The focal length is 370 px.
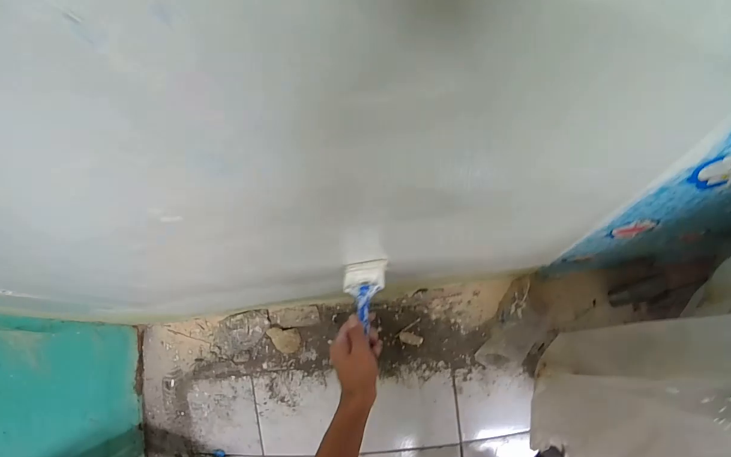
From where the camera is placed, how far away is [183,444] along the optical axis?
1040 millimetres

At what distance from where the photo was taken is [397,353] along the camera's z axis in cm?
98.6

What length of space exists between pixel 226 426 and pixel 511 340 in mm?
922

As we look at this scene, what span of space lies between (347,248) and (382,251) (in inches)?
2.14

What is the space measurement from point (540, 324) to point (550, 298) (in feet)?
0.27

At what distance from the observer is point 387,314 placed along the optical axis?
1014mm

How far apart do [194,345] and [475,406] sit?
3.032 feet

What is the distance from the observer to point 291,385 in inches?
40.12

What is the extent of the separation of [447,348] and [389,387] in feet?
0.66

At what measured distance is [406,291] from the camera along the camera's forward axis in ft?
3.35

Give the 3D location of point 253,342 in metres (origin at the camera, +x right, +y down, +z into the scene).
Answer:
(-0.349, 0.342, 1.062)

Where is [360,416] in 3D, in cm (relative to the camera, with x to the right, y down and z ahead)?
(-0.7, 24.8, 44.5)

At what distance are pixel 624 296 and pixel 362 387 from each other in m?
0.76

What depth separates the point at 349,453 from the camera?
16.80 inches

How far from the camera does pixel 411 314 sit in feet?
3.30

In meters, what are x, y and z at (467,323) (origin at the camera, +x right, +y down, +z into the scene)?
(0.286, 0.257, 0.976)

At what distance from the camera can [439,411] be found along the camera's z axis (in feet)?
2.98

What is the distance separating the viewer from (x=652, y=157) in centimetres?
33.1
